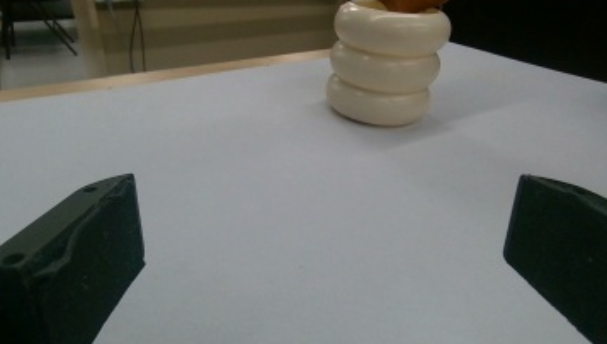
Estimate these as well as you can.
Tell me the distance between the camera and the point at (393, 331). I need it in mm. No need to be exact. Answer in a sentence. From the viewpoint of this photo, the point at (393, 331) is 170 mm away.
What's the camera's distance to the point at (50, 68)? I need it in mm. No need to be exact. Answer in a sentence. The distance between the camera and the point at (50, 68) comes out to 2429 mm.
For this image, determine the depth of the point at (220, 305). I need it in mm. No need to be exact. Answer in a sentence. From where the picture was taken, the point at (220, 305) is about 173 mm away.
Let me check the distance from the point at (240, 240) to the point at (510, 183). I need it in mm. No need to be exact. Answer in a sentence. Going straight from the point at (240, 240) to the point at (510, 183) covers 215 mm.
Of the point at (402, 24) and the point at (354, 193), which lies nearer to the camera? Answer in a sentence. In the depth comparison of the point at (402, 24) and the point at (354, 193), the closer one is the point at (354, 193).
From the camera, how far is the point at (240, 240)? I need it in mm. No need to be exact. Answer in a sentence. Along the camera's viewing axis, the point at (240, 240) is 211 mm out.
